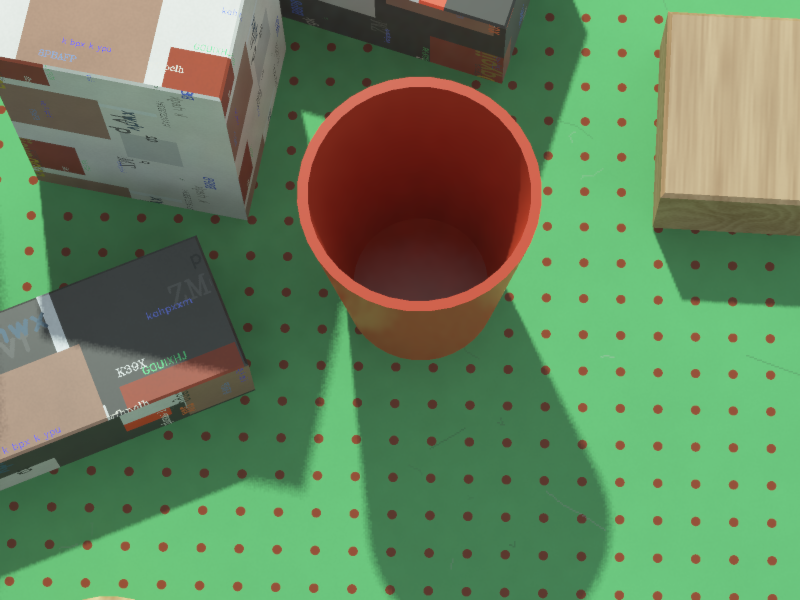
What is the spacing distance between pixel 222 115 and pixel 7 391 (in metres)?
0.12

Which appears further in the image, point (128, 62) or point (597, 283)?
point (597, 283)

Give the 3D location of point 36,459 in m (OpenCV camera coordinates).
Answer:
(-0.111, 0.049, 0.873)

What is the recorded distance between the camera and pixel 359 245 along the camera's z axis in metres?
0.90

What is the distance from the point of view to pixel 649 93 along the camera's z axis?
92.4cm

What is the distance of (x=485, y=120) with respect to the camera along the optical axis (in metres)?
0.82

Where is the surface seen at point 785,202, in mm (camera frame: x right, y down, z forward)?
(119, -30, 877)

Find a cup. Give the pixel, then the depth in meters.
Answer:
(419, 211), 0.904 meters

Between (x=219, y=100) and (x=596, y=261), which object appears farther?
(x=596, y=261)

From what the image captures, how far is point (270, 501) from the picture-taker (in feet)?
2.92

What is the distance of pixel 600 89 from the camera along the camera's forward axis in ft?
3.03

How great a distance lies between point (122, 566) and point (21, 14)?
0.604 feet

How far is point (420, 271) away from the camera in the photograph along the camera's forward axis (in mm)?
905

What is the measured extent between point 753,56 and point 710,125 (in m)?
0.03

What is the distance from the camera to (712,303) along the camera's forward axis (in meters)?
0.91

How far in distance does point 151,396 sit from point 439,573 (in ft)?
0.35

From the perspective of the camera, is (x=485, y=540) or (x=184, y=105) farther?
(x=485, y=540)

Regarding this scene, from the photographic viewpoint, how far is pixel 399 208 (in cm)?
89.9
